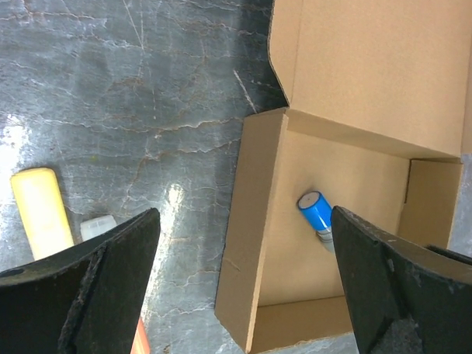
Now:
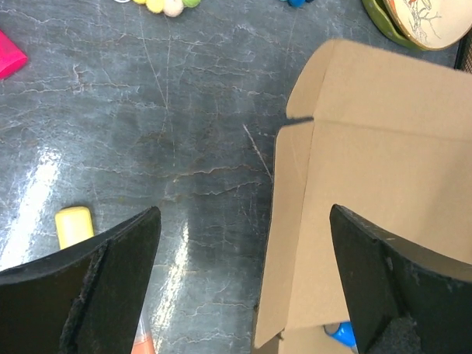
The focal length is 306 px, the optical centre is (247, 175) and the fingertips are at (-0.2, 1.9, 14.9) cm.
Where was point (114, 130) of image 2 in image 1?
[78, 75]
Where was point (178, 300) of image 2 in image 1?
[167, 271]
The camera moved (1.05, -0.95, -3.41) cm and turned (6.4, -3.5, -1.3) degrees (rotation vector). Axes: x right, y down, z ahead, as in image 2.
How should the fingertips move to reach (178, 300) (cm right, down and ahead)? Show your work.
Same point in image 1: (167, 271)
Lens distortion: small
Without the rotation = (167, 271) rotated by (-6.4, 3.5, 1.3) degrees = (181, 307)
Disparity in y = 307 - 300 = 7 px, too small to triangulate
Estimated depth: about 28.1 cm
Right of the camera: about -6.5 cm
Down from the camera: about 11.6 cm
From the fingertips = (right, down, depth) - fingertips = (-6.5, 11.6, 28.1) - (-0.2, 1.9, 14.9) = (-6.3, 9.7, 13.2) cm
Would closing now pinch that exact spot? no
